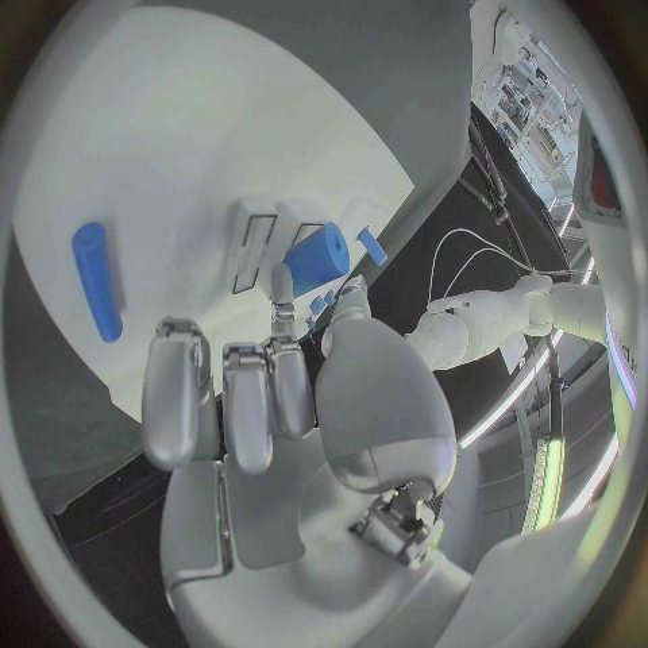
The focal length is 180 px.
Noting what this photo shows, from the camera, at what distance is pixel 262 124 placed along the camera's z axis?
6.0cm

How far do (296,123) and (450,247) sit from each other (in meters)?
0.710

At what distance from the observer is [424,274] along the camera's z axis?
626mm

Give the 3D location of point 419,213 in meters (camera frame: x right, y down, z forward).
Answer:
(0.261, -0.226, 0.398)

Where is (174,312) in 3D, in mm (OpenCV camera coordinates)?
(-96, -6, 101)

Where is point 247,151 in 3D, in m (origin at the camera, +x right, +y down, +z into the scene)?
(-0.032, -0.062, 0.066)

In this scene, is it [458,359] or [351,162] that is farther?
[458,359]

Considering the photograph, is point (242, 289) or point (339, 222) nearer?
point (242, 289)

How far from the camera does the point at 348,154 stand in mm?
107

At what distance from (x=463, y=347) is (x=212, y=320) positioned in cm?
37.8

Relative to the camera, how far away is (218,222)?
83 mm

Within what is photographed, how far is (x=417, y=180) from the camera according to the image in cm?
22.4

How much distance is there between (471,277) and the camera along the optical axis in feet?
1.801

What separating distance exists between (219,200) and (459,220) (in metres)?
0.752

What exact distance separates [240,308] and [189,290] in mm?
65

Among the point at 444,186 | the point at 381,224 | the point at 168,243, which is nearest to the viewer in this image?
the point at 168,243

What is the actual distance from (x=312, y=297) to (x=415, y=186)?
0.725 feet

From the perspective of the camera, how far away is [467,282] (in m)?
0.560

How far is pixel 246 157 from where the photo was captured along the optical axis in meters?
0.067

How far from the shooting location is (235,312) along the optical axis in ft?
0.531

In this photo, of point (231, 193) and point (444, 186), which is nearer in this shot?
point (231, 193)

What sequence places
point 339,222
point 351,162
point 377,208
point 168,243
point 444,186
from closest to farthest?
1. point 168,243
2. point 351,162
3. point 339,222
4. point 377,208
5. point 444,186

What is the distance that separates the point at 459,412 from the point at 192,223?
4.308 ft
